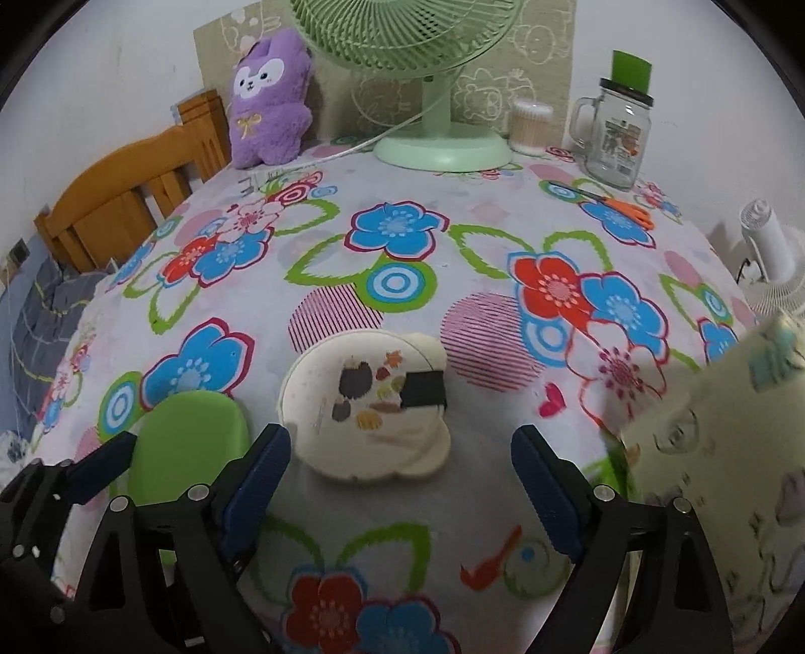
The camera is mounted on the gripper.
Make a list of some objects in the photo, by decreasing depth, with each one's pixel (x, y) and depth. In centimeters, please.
1. toothpick container: [530, 119]; 29.6 cm
2. orange scissors: [639, 215]; 24.5 cm
3. white bear-shaped coaster: [360, 405]; 12.9 cm
4. green round lid: [189, 437]; 12.2 cm

